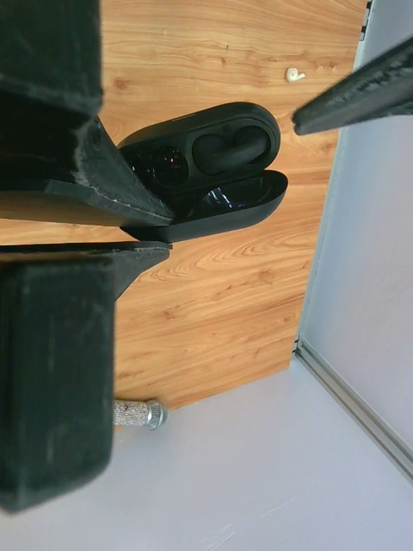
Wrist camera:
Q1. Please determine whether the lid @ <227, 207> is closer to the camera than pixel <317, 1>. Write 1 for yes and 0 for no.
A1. 1

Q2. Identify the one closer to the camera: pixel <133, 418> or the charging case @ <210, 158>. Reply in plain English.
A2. Comparing pixel <133, 418> with the charging case @ <210, 158>, the nearer to the camera is the charging case @ <210, 158>.

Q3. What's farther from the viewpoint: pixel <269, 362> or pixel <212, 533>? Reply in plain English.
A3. Measured from the camera, the farther of pixel <269, 362> and pixel <212, 533> is pixel <269, 362>.

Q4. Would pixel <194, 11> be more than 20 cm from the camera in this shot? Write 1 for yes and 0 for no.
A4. 1

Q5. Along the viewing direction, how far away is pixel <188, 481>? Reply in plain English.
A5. In this image, the depth of pixel <188, 481> is roughly 63.5 cm.

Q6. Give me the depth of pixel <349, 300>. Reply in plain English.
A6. Pixel <349, 300> sits 71.7 cm from the camera.

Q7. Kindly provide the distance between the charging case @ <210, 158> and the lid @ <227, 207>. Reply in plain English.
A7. A string stretched from the charging case @ <210, 158> to the lid @ <227, 207> would measure 1.9 cm.

